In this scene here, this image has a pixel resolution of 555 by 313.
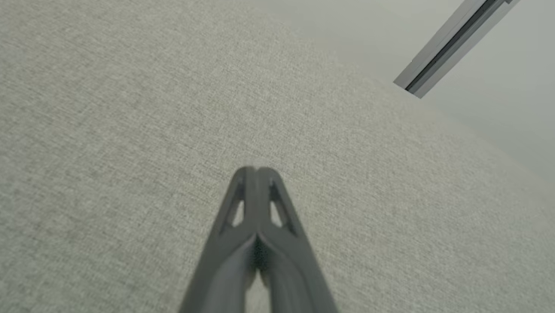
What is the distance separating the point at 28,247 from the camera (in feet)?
0.42

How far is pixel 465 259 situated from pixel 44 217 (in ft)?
0.77

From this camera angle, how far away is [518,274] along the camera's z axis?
9.99 inches

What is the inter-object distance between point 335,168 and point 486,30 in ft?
1.87

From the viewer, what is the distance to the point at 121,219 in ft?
0.49

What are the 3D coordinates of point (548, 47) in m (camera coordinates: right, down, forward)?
(0.471, -0.189, 0.642)

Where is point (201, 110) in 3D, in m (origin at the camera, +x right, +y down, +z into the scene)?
(-0.044, -0.027, 0.214)

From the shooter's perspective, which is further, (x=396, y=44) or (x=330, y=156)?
(x=396, y=44)

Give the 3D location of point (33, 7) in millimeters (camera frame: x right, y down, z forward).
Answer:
(-144, -88, 210)

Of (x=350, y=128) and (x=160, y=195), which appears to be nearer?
(x=160, y=195)

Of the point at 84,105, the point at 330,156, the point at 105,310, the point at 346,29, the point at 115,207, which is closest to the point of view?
the point at 105,310

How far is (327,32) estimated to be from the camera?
0.69 m

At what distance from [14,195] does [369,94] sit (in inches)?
11.38

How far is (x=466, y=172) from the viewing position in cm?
32.2

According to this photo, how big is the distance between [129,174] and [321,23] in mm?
585

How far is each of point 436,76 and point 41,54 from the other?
68.5 centimetres

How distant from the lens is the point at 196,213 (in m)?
0.17

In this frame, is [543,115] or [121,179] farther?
[543,115]

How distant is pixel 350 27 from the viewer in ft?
2.21

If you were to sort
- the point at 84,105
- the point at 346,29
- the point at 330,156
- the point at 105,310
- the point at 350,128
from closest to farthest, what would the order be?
the point at 105,310 → the point at 84,105 → the point at 330,156 → the point at 350,128 → the point at 346,29

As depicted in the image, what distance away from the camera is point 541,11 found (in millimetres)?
611

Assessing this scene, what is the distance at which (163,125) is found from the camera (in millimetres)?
193

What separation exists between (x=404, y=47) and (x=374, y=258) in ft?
1.88
